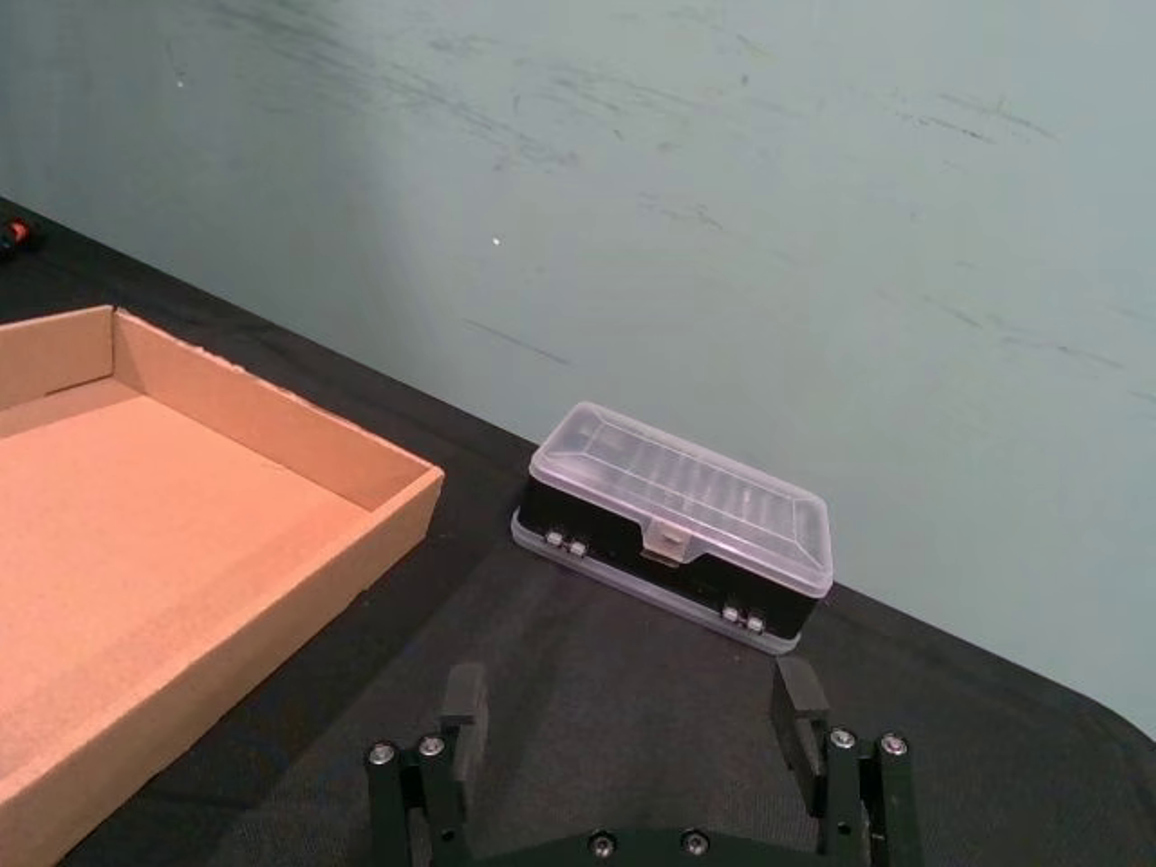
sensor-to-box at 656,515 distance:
340 mm
